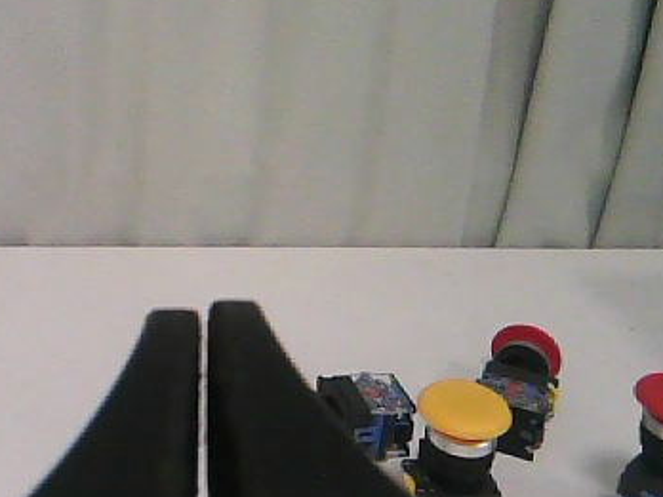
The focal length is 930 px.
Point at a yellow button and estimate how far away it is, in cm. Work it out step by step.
Pixel: (462, 408)
Opposite edges: (425, 390), (505, 430)
Size in pixels = √((505 - 425)² + (430 - 390)²) = 89 px
Actual size ≈ 3.6 cm
Distance = focal length · actual size / size in pixels = 930 · 3.6 / 89 = 37.6 cm
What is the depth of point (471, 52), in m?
0.652
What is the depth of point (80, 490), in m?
0.075
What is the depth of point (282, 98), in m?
0.654
